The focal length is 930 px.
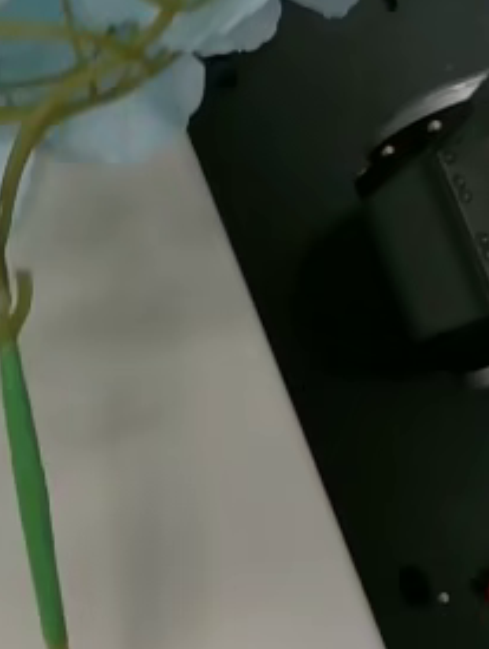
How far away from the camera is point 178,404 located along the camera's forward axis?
0.174 meters

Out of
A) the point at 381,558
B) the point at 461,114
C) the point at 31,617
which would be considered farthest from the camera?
the point at 381,558

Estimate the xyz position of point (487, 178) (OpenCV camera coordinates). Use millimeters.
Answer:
(136, -83, 543)

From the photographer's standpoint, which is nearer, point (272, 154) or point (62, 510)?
point (62, 510)

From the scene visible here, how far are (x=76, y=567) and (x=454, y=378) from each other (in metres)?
0.612

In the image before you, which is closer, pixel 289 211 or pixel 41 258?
pixel 41 258

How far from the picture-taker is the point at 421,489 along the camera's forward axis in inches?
29.09

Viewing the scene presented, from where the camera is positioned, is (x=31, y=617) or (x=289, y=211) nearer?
(x=31, y=617)

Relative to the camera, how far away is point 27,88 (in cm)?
13.8

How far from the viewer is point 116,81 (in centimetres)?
14.1

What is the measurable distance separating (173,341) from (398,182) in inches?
17.28

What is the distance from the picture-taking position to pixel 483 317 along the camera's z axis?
553mm

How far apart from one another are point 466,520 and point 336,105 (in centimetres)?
34.6

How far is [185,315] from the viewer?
0.176 metres

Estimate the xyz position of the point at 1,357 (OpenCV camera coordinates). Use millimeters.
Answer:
(-38, 5, 141)

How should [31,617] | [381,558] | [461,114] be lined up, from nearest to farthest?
[31,617]
[461,114]
[381,558]

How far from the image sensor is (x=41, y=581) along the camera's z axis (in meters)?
0.144

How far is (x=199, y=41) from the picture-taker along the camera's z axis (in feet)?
0.441

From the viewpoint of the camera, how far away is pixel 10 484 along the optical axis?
170mm

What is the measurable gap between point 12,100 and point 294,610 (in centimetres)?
10.1

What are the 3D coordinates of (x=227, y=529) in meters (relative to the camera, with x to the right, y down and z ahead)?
(-0.003, 0.038, 0.171)

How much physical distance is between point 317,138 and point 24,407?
2.156 feet

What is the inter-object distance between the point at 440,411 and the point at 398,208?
21.2 cm
